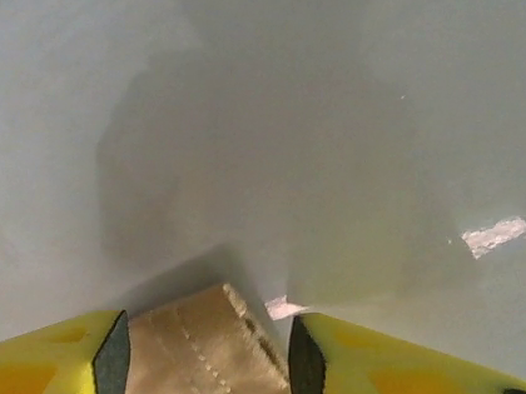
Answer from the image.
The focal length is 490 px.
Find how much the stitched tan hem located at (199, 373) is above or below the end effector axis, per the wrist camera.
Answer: Down by 1.5 centimetres
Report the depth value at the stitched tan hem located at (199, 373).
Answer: Around 10.4 centimetres
